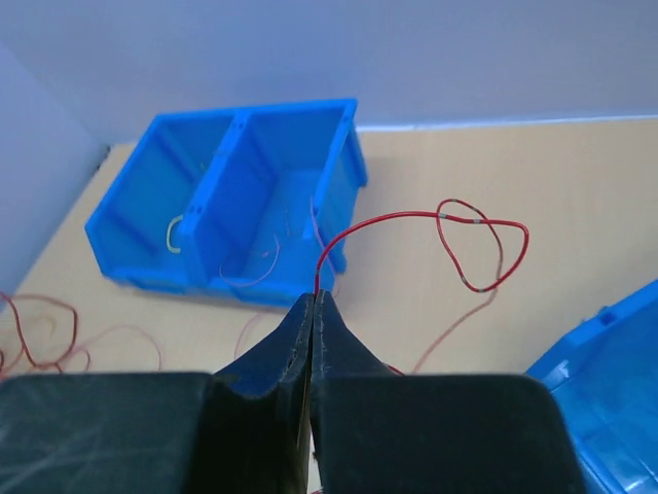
Query: What distance separates the point at (607, 119) from the camera, in inches? Format: JSON
Result: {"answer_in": 19.9}
Query: Verify: the point at (442, 244) has smaller depth from the camera than the point at (412, 108). Format: JSON
Result: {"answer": true}
Query: How much extra depth does the point at (178, 287) have over the point at (606, 312), in inches? Format: JSON
Result: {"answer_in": 8.4}
Query: How much distance separates the camera from the point at (545, 96), in inches? Format: JSON
Result: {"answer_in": 20.0}
Query: Tell me the distance from the viewpoint to the point at (563, 102). (Unit: inches) Format: JSON
Result: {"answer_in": 20.0}
